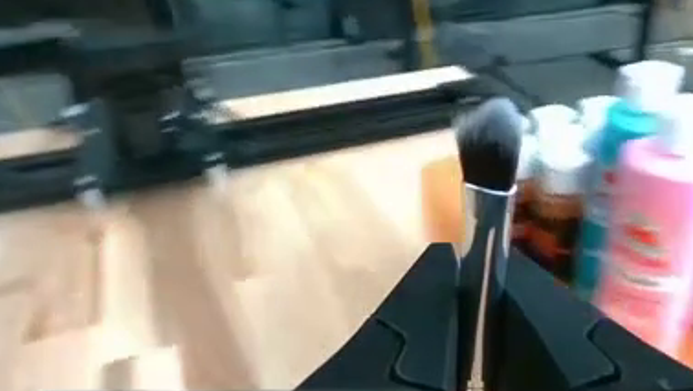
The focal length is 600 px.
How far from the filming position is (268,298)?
423 millimetres

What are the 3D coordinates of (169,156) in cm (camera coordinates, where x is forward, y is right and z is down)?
(57.3, -16.1, -3.7)

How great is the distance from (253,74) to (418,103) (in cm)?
279.8

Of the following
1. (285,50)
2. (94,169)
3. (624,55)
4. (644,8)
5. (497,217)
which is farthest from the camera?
(285,50)

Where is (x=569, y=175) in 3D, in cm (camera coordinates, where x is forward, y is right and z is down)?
(36.1, 14.1, -1.2)

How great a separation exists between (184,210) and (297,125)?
6.46 inches

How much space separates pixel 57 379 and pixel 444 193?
0.868ft

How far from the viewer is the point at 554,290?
0.263ft

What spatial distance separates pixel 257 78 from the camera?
10.886 feet

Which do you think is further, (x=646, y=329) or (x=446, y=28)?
(x=446, y=28)

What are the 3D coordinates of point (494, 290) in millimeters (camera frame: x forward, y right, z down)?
(84, 21, 14)

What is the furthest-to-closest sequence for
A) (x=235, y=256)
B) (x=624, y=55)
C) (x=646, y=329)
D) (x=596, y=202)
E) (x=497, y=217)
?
(x=624, y=55), (x=235, y=256), (x=596, y=202), (x=646, y=329), (x=497, y=217)

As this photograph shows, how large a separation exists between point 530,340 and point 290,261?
0.40 m

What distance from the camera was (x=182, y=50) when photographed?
54.0cm

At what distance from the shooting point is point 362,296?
0.42m

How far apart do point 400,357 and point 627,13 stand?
14.838 ft

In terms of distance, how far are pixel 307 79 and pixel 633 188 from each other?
3.06 m

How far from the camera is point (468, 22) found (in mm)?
3731

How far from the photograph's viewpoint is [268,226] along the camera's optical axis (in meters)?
0.50

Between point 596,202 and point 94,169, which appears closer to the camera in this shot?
point 596,202

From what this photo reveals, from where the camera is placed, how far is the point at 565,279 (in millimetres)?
391

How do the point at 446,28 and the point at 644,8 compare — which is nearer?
the point at 644,8

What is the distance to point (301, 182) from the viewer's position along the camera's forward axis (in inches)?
22.11
